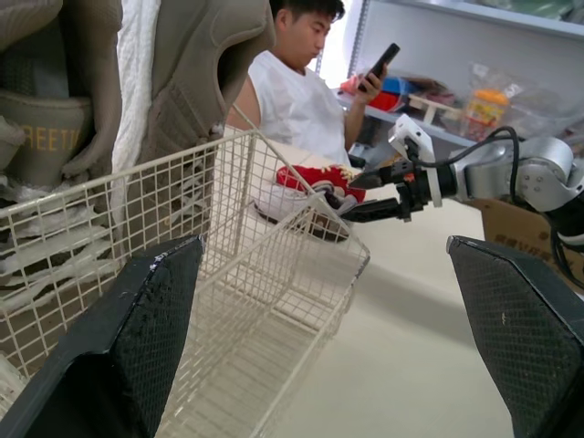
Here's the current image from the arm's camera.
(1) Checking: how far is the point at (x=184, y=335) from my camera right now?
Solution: Looks like 8.6cm.
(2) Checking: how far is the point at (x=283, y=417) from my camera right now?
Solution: Looks like 29.2cm.
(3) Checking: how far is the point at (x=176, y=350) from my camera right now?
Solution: Looks like 8.0cm.
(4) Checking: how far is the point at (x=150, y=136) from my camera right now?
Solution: Looks like 26.2cm.
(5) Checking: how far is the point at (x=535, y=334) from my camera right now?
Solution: Looks like 6.6cm.
